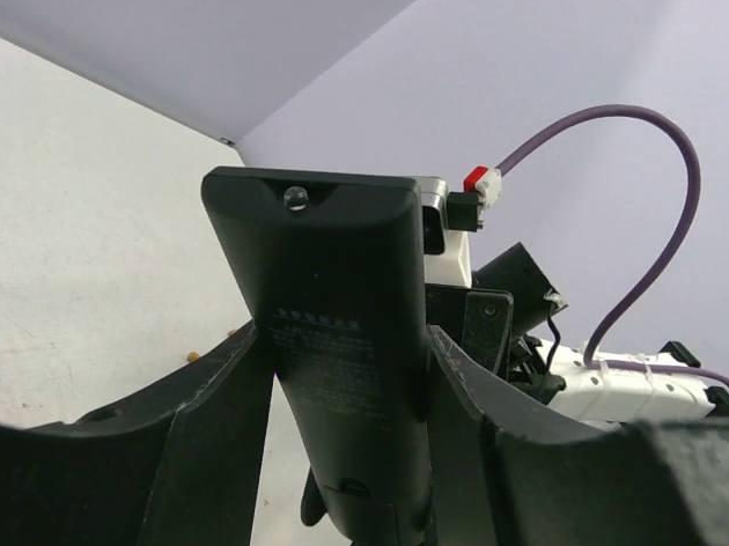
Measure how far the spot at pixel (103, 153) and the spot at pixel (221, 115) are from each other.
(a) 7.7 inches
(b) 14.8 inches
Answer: (b)
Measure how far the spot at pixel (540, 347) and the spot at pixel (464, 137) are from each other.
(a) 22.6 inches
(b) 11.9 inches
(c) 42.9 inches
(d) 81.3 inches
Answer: (a)
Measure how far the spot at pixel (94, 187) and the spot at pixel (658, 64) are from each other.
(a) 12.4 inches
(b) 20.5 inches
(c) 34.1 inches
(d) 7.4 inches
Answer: (c)
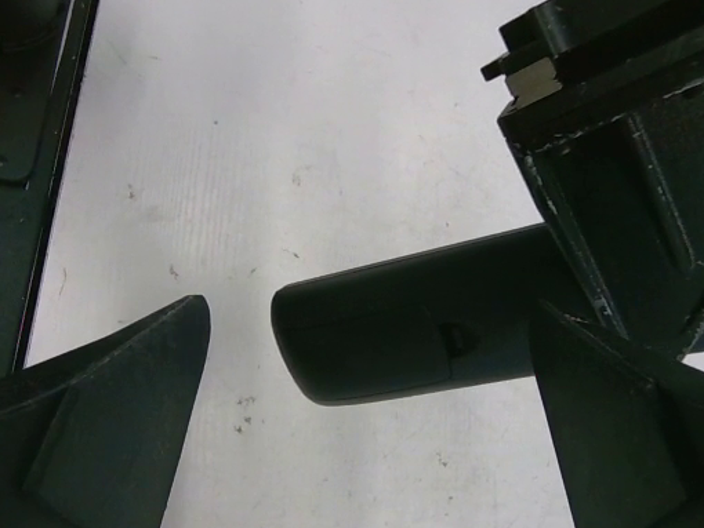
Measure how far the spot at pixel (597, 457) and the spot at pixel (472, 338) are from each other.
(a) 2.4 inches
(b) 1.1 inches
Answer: (a)
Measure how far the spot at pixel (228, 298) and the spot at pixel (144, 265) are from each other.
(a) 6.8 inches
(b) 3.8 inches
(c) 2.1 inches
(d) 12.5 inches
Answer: (c)
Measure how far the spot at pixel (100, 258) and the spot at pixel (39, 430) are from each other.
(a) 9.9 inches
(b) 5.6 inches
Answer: (a)
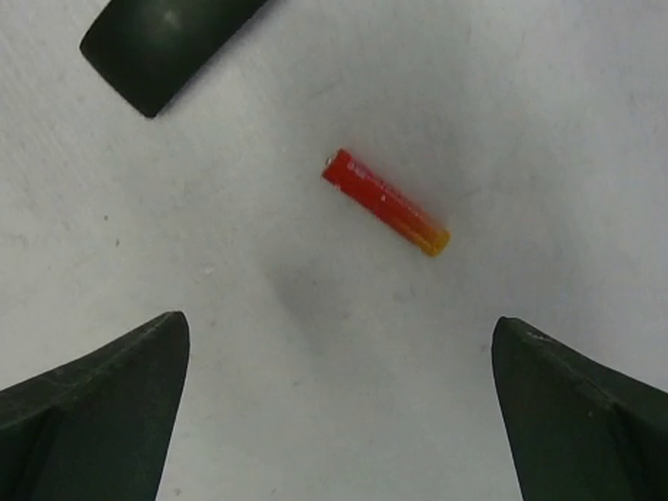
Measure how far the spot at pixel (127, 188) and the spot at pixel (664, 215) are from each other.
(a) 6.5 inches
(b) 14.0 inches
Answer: (a)
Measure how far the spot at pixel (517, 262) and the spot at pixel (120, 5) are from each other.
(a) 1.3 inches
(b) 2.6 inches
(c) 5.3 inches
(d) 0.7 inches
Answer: (c)
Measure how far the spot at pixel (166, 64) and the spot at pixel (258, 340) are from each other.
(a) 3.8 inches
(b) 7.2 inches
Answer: (a)
